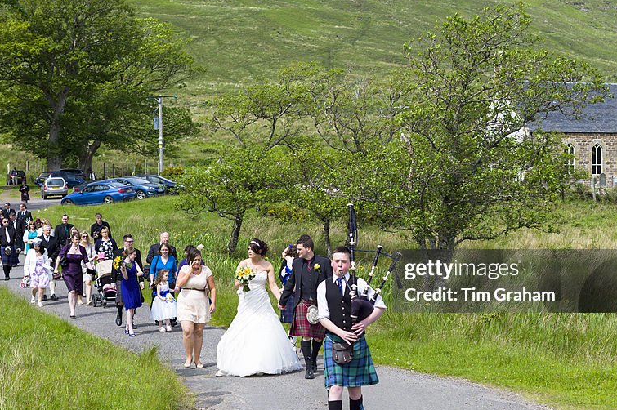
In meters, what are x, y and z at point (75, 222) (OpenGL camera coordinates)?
(-10.87, -0.82, -41.27)

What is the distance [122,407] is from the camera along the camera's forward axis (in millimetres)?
10019

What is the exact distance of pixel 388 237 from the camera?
34335 mm

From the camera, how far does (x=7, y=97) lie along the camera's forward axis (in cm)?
6210

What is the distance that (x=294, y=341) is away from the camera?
16.3 m

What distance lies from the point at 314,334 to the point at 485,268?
979cm

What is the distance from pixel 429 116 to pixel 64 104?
4684 centimetres

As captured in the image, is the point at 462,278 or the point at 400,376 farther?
the point at 462,278

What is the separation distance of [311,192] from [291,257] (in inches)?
697

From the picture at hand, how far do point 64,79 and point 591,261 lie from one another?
48873 mm

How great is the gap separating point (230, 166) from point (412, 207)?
13410 millimetres

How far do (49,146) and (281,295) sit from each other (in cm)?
5294

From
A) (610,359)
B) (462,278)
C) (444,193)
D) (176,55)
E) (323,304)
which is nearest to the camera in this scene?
(323,304)

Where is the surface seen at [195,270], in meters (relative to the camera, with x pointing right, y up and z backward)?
(-1.80, -1.05, -14.16)

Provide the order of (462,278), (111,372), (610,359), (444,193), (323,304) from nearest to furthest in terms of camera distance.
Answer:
(323,304)
(111,372)
(610,359)
(462,278)
(444,193)

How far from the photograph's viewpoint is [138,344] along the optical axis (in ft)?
50.8

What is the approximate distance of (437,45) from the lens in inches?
970

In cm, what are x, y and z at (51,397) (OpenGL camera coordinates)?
(-293, -219, -1009)

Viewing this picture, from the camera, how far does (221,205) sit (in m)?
36.6

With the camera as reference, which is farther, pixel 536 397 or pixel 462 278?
pixel 462 278

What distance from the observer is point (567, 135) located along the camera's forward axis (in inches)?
2478

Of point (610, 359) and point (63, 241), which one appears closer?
point (610, 359)

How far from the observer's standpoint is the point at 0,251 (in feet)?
86.9
